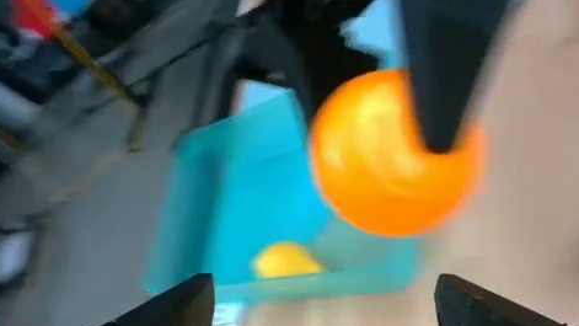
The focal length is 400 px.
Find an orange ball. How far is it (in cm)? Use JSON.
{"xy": [392, 186], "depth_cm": 11.0}
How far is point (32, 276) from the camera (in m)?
2.746
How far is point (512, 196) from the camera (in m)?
0.282
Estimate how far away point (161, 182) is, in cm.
227.3
